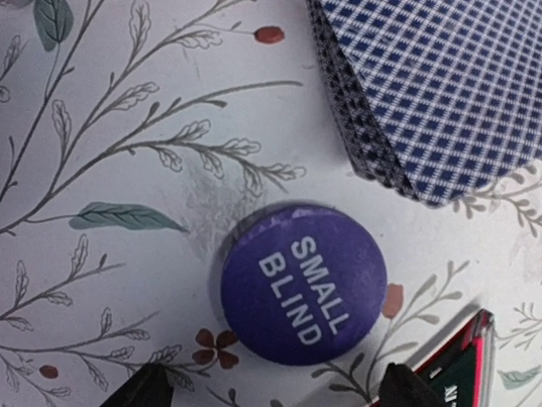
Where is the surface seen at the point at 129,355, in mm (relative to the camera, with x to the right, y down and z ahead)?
(-44, 47, 93)

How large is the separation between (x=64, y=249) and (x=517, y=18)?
144 millimetres

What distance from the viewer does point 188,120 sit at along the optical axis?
0.088m

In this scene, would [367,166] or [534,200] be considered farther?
[534,200]

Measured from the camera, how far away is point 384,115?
0.210 feet

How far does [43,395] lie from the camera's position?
0.304 ft

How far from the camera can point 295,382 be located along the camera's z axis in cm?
9.7

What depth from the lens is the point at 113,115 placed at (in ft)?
0.284

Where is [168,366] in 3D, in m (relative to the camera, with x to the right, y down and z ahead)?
(-0.032, 0.049, 0.094)

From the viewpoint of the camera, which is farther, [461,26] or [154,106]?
[154,106]

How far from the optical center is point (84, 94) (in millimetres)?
85

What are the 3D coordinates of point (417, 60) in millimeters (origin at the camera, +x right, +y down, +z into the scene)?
(32, -31, 66)

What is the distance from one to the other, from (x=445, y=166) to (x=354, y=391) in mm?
78

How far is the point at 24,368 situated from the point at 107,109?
0.095 metres

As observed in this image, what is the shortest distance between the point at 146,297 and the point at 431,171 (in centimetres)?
8.0

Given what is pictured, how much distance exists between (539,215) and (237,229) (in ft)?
0.344

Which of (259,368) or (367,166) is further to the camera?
(259,368)

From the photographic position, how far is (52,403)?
9.3cm

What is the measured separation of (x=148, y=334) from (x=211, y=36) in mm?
87

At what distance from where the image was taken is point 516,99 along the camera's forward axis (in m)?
0.064

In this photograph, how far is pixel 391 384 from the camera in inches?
3.34
